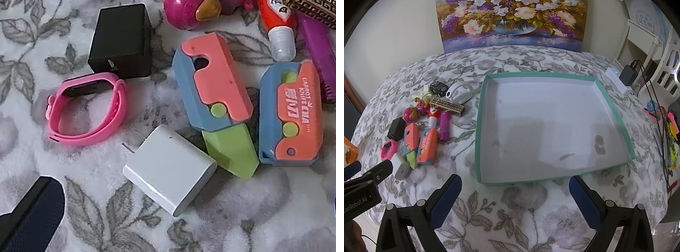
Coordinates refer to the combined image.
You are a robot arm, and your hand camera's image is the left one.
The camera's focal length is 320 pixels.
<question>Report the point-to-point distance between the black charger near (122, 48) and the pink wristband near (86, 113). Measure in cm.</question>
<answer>I'd say 5.7 cm.</answer>
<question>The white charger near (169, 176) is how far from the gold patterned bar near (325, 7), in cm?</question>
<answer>16.8 cm or so.</answer>
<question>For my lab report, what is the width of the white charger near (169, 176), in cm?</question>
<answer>Roughly 4.5 cm.</answer>
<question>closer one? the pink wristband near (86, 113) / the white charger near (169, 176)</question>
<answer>Should be the white charger.</answer>
